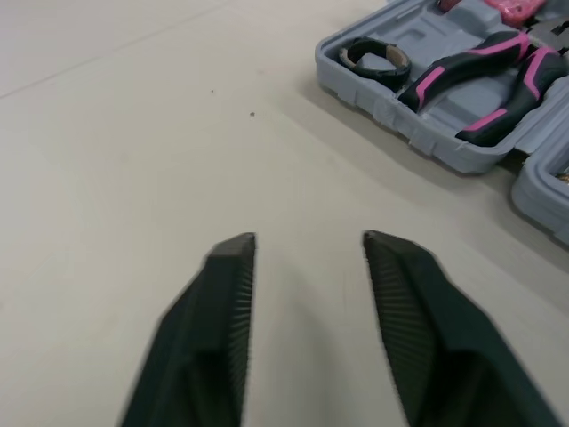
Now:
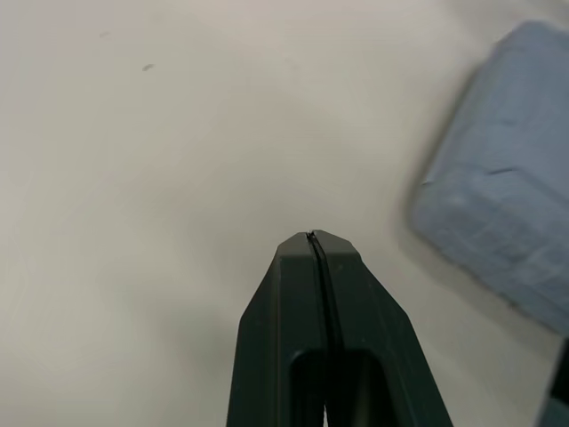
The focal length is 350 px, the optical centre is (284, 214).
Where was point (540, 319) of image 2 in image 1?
out of view
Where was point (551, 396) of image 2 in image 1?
out of view
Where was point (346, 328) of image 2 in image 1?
on the gripper
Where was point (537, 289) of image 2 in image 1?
out of view
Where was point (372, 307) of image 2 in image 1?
on the gripper
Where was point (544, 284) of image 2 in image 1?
out of view
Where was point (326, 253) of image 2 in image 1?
on the gripper
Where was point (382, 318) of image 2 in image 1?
on the gripper
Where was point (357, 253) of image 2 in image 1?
on the gripper
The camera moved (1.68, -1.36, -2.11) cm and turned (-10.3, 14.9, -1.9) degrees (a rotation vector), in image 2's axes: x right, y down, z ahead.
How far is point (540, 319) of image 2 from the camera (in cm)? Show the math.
Match in image 1: out of view, so can't triangulate
Estimated depth: about 18.4 cm
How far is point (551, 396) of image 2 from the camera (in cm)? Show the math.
Match in image 1: out of view, so can't triangulate
Estimated depth: about 17.3 cm
